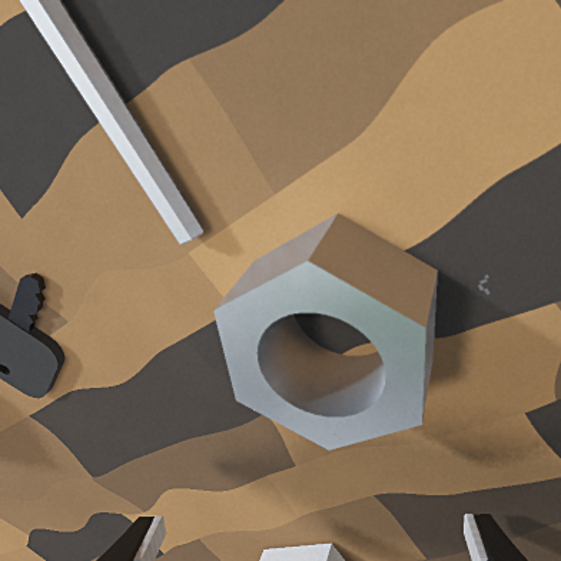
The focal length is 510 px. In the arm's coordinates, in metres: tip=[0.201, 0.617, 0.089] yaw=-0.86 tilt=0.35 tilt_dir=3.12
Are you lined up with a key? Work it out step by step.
Key: at (15, 339)
Spot straight below the gripper: (329, 473)
Offset right in the picture ≈ -0.088 m
Offset up in the picture ≈ 0.035 m
Picture right, in the arm's axes = (cos(yaw), sin(yaw)) = (cos(-0.86), sin(-0.86)) = (0.652, -0.758)
Picture up, in the arm's axes = (-sin(yaw), cos(yaw)) = (0.758, 0.652)
Move = offset right × picture right + offset up × picture up = -0.088 × (0.652, -0.758) + 0.035 × (0.758, 0.652) = (-0.031, 0.090) m
Goal = tip + move = (0.201, 0.617) + (-0.031, 0.090) = (0.170, 0.707) m
Distance to move = √((-0.031)² + 0.090²) = 0.095 m
Lined up (within 0.02 m)? 0.095 ≥ 0.02, so no
